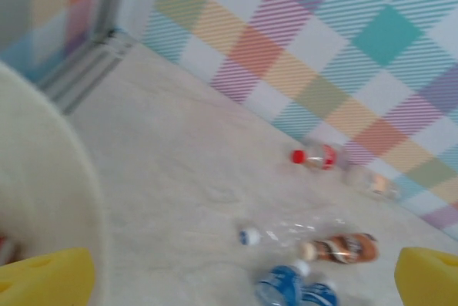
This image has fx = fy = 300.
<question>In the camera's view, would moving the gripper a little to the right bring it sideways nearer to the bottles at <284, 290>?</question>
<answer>Yes.</answer>
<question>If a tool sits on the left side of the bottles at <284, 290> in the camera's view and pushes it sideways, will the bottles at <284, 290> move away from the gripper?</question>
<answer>Yes.</answer>
